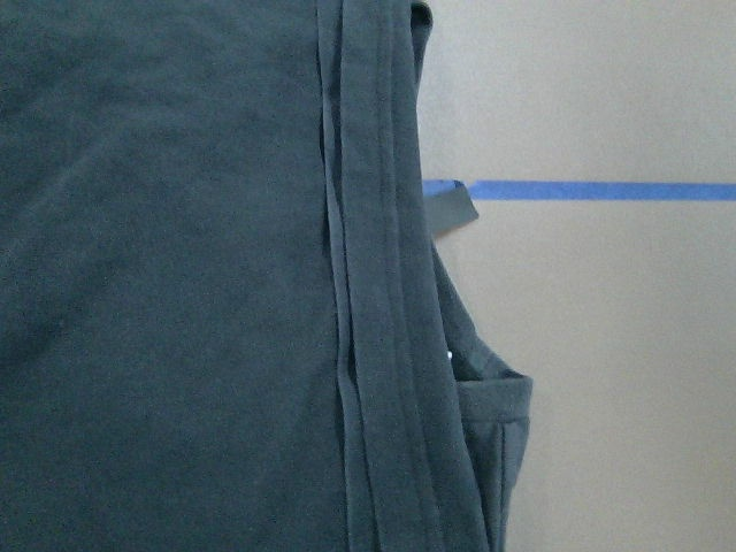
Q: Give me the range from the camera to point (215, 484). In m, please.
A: 0.177 meters.
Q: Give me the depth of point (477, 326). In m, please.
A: 0.225 meters.
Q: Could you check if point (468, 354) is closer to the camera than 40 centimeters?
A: Yes.
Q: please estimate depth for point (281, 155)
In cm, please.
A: 21.9 centimeters.
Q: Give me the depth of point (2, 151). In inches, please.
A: 7.6 inches.
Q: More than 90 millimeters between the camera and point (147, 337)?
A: Yes.
